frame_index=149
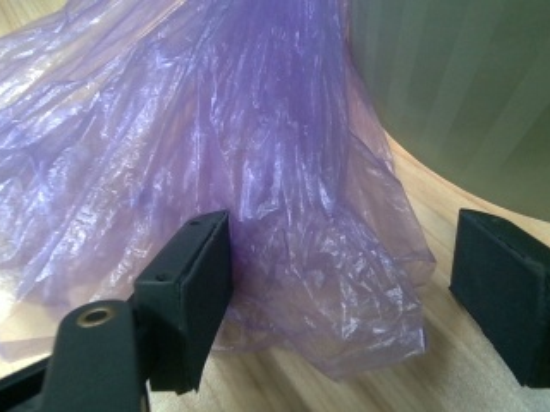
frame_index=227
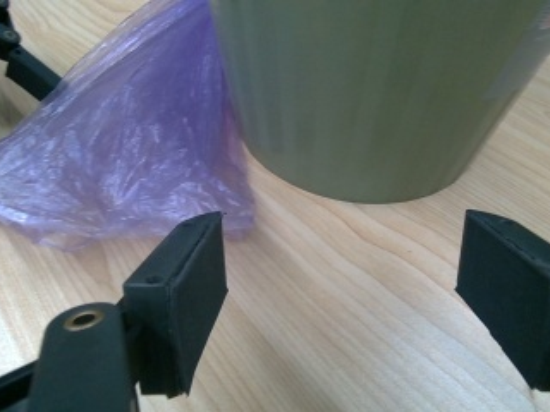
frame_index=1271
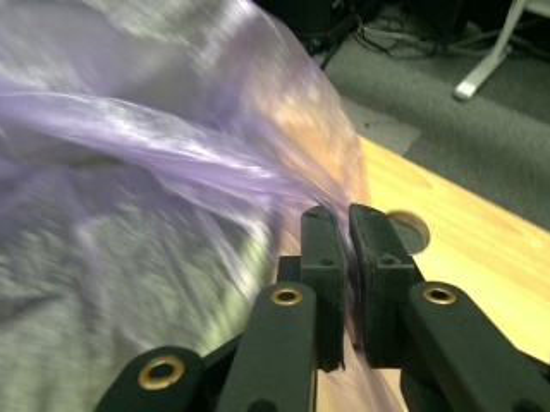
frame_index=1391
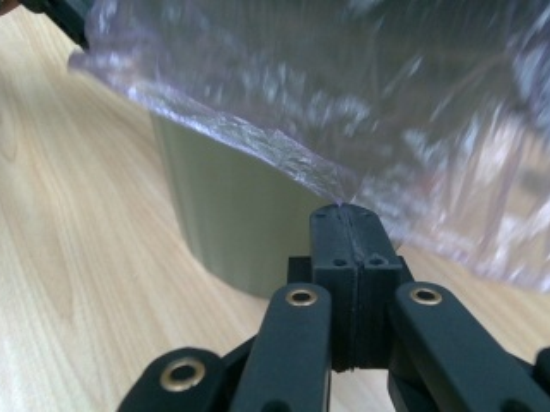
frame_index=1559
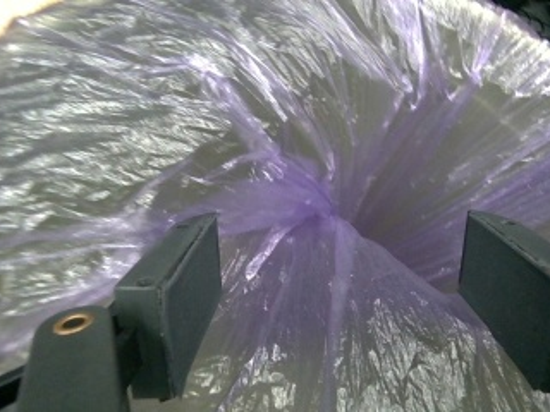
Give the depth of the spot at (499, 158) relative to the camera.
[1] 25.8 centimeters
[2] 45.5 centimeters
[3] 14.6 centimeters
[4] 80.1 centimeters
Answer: 3
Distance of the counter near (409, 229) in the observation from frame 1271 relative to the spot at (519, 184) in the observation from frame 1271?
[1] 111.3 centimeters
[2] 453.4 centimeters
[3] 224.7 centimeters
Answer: 1
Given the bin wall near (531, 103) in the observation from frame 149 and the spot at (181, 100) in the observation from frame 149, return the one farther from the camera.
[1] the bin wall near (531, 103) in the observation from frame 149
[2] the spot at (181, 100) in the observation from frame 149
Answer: 2
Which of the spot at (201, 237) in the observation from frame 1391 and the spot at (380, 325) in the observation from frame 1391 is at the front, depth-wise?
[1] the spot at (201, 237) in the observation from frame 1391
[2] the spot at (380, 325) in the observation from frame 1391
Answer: 2
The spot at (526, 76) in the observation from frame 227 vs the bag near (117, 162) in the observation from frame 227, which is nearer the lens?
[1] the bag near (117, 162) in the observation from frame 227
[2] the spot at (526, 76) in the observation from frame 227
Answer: 2
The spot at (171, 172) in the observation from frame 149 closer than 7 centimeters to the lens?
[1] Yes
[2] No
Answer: 2
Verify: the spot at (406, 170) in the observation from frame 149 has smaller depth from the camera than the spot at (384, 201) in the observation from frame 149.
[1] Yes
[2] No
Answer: 2
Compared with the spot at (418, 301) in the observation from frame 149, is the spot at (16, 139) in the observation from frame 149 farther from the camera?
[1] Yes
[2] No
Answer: 1
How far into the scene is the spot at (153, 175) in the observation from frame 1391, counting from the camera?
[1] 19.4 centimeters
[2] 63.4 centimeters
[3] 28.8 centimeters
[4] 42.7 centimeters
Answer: 3
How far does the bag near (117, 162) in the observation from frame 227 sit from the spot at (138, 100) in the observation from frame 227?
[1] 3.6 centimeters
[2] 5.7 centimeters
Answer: 1
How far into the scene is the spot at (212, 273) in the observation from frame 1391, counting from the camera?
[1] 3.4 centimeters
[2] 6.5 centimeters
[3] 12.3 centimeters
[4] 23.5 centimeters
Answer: 4
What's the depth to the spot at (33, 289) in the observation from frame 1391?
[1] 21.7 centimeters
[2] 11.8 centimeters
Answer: 1
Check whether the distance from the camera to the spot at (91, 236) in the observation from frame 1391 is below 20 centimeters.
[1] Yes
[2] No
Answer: 2
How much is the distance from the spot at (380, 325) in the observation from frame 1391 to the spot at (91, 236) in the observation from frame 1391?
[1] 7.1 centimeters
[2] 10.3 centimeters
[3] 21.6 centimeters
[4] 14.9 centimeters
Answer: 3
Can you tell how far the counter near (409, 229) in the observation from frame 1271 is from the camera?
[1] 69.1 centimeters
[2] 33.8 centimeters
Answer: 2
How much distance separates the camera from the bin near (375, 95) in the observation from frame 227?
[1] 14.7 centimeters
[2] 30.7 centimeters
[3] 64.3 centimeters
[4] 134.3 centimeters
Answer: 1
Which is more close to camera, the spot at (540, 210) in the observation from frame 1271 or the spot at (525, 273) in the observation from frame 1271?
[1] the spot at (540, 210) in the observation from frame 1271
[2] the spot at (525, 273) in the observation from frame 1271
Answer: 2
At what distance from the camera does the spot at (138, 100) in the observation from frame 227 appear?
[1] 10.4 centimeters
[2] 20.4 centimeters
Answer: 2
